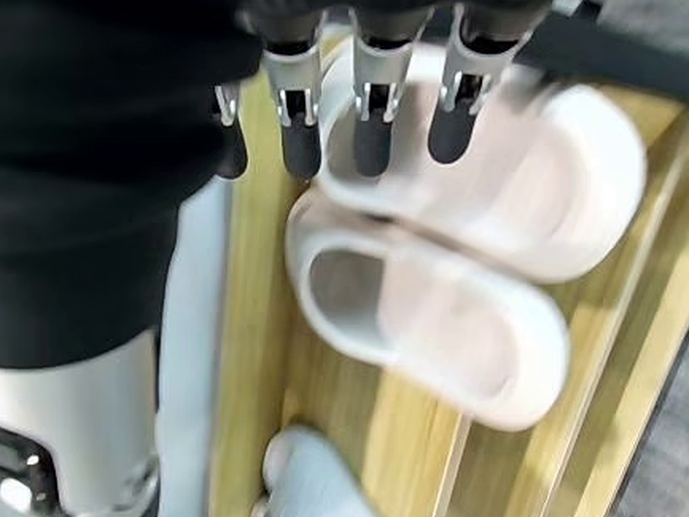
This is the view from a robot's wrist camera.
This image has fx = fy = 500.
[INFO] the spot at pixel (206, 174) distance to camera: 0.067 meters
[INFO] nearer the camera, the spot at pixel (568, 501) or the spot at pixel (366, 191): The spot at pixel (366, 191)
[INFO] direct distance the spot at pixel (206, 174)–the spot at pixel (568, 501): 0.752 meters
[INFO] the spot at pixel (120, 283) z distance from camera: 0.062 meters
